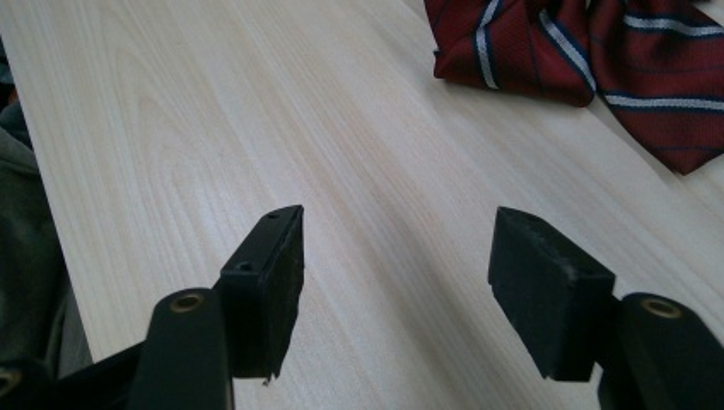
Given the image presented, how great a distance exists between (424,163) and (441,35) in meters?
0.05

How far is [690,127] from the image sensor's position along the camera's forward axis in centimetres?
14.0

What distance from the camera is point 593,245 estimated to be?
0.469 ft

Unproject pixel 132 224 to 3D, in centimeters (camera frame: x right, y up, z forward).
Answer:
(-11.4, -1.0, 18.3)

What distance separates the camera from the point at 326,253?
0.529ft

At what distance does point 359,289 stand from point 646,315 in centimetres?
10.5

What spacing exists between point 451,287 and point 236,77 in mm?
152

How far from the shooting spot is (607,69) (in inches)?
5.90

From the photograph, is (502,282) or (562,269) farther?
(502,282)

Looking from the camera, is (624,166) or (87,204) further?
(87,204)

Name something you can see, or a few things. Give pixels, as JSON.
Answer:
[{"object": "red striped tie", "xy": [589, 52]}]

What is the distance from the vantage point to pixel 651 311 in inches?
2.50

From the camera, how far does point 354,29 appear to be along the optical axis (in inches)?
7.57

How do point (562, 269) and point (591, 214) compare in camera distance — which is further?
point (591, 214)

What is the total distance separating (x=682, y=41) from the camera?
153 millimetres

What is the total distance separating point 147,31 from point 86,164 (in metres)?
0.09

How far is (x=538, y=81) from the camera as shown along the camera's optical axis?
15.1 cm

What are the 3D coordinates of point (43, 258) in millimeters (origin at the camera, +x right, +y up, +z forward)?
(-217, -37, 251)
